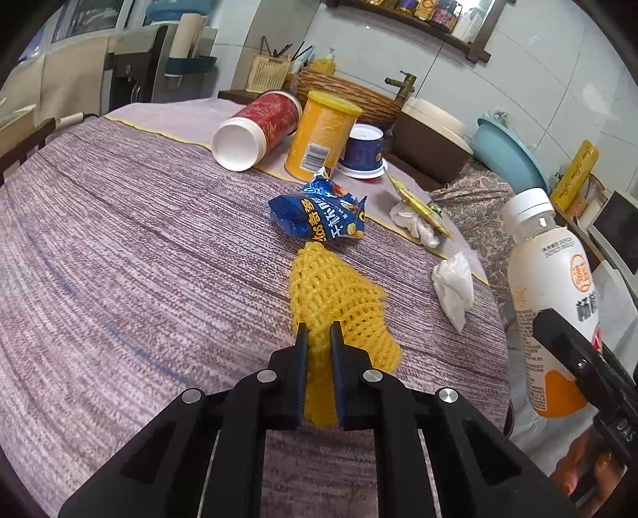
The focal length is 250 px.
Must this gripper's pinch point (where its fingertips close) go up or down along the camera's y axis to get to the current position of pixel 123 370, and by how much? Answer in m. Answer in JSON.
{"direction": "down", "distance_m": 0.023}

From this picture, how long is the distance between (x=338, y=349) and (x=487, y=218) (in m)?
0.68

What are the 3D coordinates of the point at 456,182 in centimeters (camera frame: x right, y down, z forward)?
(37.1, -23.2, 56.4)

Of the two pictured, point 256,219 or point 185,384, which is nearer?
point 185,384

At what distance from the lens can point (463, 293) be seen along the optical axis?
0.755 ft

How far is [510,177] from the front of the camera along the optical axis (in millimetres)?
534

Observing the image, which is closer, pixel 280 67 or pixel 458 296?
pixel 458 296

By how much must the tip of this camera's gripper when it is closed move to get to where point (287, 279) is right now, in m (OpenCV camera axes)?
(-0.024, -0.026, 0.052)

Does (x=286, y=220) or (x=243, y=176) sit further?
(x=243, y=176)

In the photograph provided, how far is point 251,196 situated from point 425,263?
20.6 centimetres

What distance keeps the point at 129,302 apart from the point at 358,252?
19.9cm

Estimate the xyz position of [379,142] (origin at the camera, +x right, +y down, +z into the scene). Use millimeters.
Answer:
(85, -182, 316)

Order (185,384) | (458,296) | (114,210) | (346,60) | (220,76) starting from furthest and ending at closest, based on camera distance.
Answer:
1. (346,60)
2. (220,76)
3. (458,296)
4. (114,210)
5. (185,384)

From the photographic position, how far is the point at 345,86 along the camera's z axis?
0.54 metres

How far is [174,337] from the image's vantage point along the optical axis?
0.12 m

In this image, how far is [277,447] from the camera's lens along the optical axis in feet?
0.34

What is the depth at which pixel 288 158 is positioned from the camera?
29.0cm

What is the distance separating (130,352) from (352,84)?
735 mm

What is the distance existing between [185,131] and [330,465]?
1.388 ft

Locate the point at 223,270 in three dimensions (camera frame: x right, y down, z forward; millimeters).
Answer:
(-69, 2, 166)

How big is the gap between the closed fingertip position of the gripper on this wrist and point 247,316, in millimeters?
50

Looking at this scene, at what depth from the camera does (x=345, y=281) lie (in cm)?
14.7

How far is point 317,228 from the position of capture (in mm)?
173

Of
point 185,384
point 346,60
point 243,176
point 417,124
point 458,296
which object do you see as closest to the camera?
point 185,384

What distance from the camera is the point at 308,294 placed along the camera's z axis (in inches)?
5.17

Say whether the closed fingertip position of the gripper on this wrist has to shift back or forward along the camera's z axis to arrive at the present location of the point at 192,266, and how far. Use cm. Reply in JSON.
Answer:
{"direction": "forward", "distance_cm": 2.8}

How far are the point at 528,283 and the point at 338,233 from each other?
0.453ft
